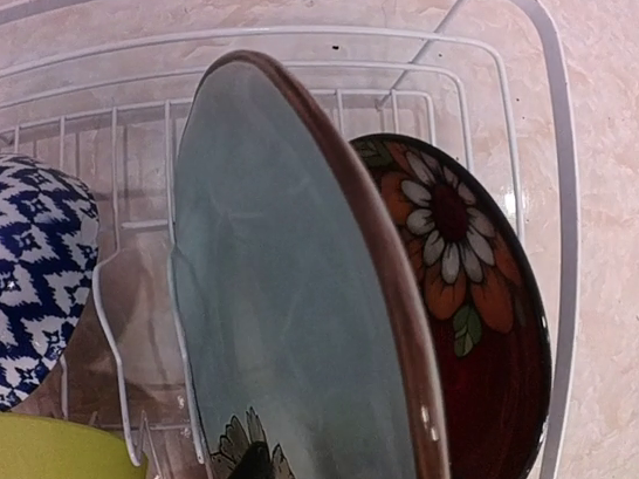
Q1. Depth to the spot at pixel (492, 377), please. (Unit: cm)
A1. 11.4 cm.

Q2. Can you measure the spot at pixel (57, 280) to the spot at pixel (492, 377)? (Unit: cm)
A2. 14.8 cm.

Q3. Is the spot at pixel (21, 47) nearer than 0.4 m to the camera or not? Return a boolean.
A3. True

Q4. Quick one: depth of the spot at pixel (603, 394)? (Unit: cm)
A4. 27.1 cm.

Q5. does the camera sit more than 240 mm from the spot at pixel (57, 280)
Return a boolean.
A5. False

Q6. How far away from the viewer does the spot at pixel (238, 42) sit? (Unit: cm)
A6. 22.1 cm.

